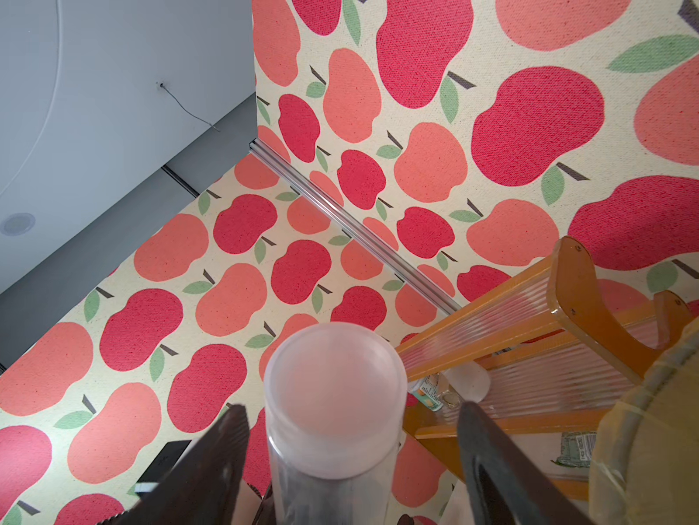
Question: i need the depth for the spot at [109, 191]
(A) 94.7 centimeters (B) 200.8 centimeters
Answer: B

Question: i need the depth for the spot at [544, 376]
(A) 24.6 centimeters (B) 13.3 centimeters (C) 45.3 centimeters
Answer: C

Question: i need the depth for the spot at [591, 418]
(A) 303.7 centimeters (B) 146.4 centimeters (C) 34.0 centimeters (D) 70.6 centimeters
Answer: C

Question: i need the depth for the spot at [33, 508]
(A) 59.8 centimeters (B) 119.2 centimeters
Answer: A

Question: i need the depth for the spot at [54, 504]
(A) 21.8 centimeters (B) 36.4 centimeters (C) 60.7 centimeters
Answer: C

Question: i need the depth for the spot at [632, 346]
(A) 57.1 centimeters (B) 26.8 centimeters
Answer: B

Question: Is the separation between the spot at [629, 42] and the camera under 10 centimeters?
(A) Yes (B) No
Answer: B

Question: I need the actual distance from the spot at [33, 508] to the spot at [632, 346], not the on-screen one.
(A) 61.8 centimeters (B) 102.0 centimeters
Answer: B

